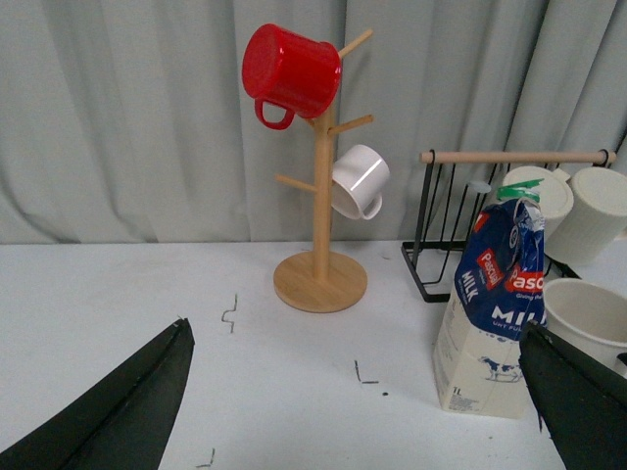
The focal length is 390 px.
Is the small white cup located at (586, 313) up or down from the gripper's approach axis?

down

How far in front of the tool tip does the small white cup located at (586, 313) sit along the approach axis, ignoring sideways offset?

0.232 m

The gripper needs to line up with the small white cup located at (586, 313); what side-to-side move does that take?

0.274 m to the right

